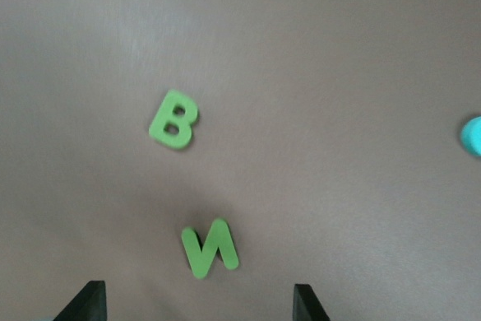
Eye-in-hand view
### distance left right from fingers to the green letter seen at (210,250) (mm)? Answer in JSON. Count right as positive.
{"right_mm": 4}

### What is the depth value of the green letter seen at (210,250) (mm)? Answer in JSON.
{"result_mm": 197}

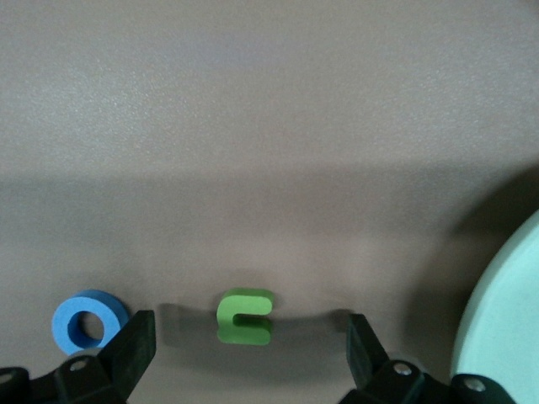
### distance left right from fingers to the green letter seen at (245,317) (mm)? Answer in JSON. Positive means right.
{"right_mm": -2}

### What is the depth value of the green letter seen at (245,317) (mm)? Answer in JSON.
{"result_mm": 148}

